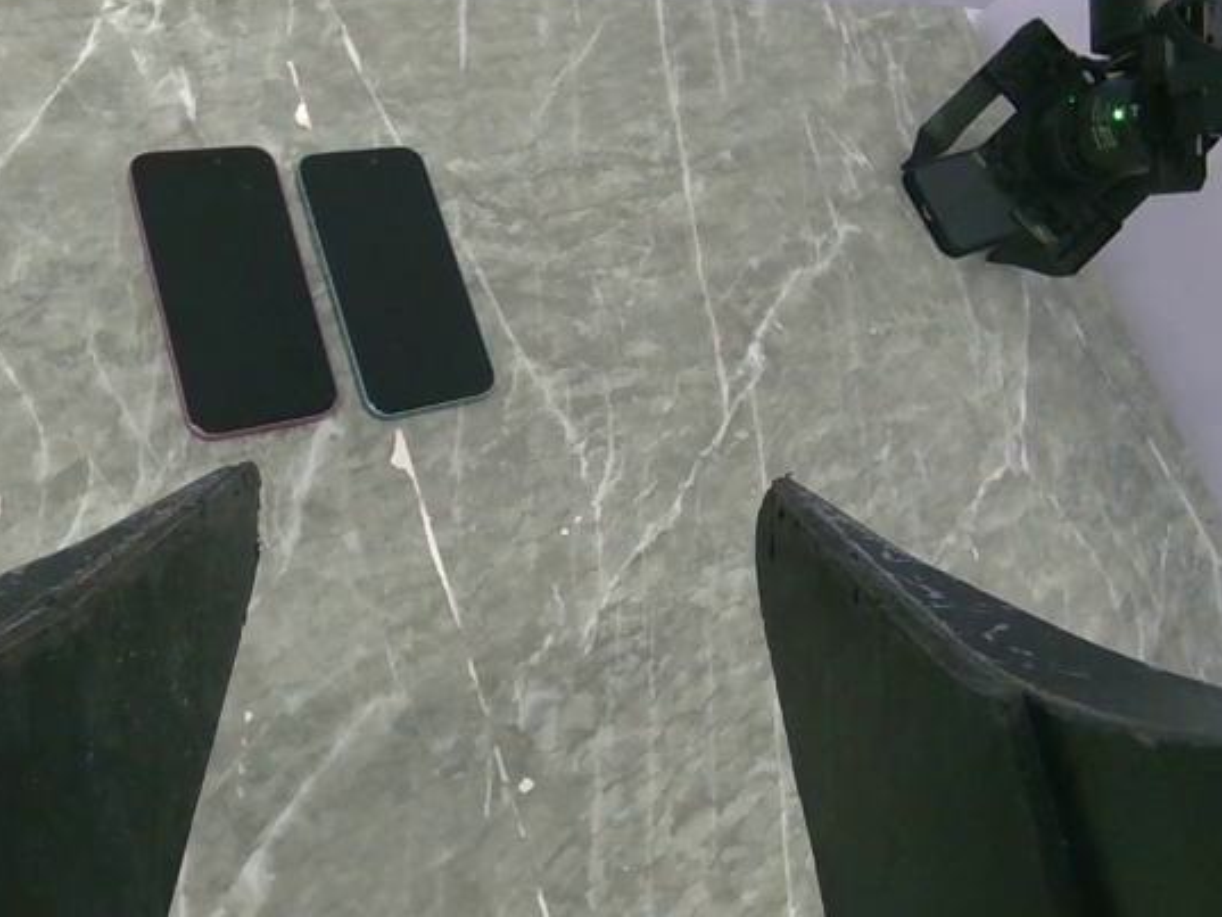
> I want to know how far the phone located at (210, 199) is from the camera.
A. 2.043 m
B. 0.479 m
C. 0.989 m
B.
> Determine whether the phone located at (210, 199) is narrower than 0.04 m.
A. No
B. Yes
A.
